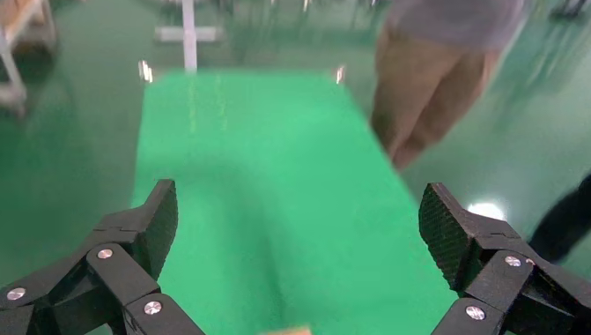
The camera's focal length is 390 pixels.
(1) Give me the range from the camera to the surface at (213,218). (in m) Tell me briefly.
Solution: Somewhere near 0.80m.
(2) What is the depth value of the surface at (556,257), in m? Answer in a sentence.
Solution: That's 1.63m.
(3) For this photo, is the surface at (3,172) or the surface at (273,88) closer to the camera? Tell me briefly.
Solution: The surface at (273,88).
(4) Not the pixel distance, the real one: how far is the surface at (18,252) from the surface at (18,119), in m? Answer in a sentence.
Solution: My estimate is 1.03m.
(5) depth of the surface at (18,119)
(in m) Answer in a sentence.
Solution: The camera is 2.16m from the surface at (18,119).
(6) Of the surface at (295,200) and the surface at (18,252), which is a longer way from the camera? Answer in a sentence.
Solution: The surface at (18,252) is more distant.
(7) how far away is the surface at (273,88) from the surface at (295,200)
(in m) Answer in a sentence.
Solution: They're about 0.47m apart.
(8) Estimate the real-world distance between the surface at (213,218) and the surface at (3,172). (in m) Answer in a sentence.
Solution: I get 1.66m.
